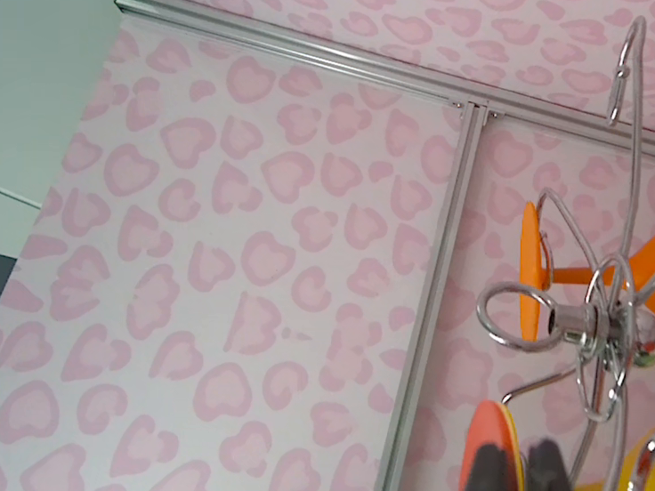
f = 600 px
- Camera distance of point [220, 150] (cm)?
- That's 95.6 centimetres.
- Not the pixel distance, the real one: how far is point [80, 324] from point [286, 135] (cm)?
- About 34.7 centimetres.
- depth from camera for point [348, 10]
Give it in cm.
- That's 83.1 centimetres.
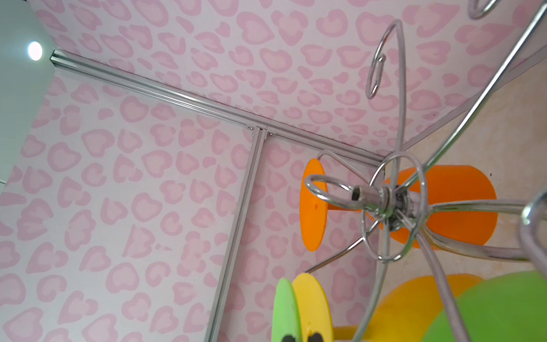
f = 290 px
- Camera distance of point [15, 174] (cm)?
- That's 74.6 centimetres.
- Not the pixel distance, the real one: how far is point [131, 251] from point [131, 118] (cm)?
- About 33.6 centimetres.
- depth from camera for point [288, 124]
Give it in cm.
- That's 86.6 centimetres.
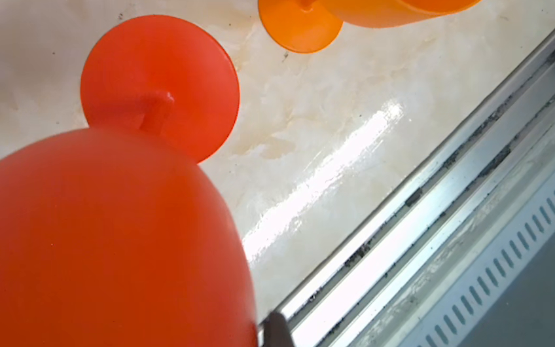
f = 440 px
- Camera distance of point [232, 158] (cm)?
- That's 33.9 centimetres.
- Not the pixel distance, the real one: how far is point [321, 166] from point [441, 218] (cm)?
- About 12.5 centimetres.
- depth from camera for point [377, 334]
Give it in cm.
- That's 38.5 centimetres.
